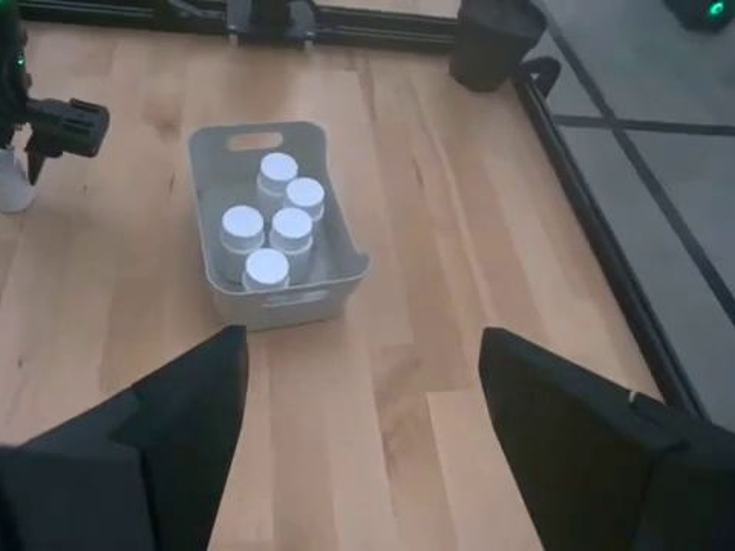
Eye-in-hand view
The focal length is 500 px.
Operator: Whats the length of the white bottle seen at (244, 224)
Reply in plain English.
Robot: It measures roughly 60 mm.
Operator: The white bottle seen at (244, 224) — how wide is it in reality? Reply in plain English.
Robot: Roughly 35 mm.
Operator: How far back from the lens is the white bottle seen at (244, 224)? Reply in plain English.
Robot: Roughly 442 mm.
